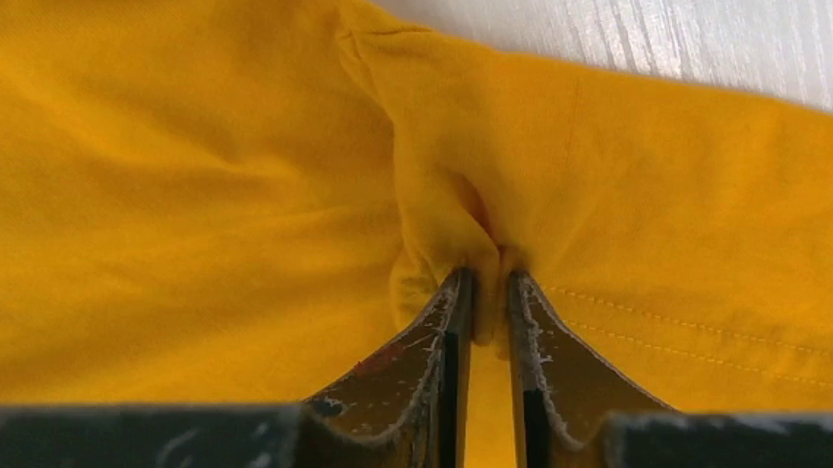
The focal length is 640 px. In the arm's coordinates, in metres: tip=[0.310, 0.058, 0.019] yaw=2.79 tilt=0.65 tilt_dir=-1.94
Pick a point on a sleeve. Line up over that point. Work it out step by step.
Sleeve: pixel (794, 252)
Where the gripper would land: (490, 274)
Error right in the image ≈ 0.074 m
Error up in the image ≈ 0.006 m
Image right, in the arm's axes = (cos(yaw), sin(yaw)) = (cos(2.79), sin(2.79)) = (-0.939, 0.344)
Image up, in the arm's axes = (-sin(yaw), cos(yaw)) = (-0.344, -0.939)
Move = error right × image right + error up × image up = 0.074 × (-0.939, 0.344) + 0.006 × (-0.344, -0.939) = (-0.072, 0.020) m
Goal = tip + move = (0.310, 0.058) + (-0.072, 0.020) = (0.238, 0.078) m
Distance to move = √((-0.072)² + 0.020²) = 0.075 m
Lined up before the move (within 0.02 m)? 0.075 ≥ 0.02, so no
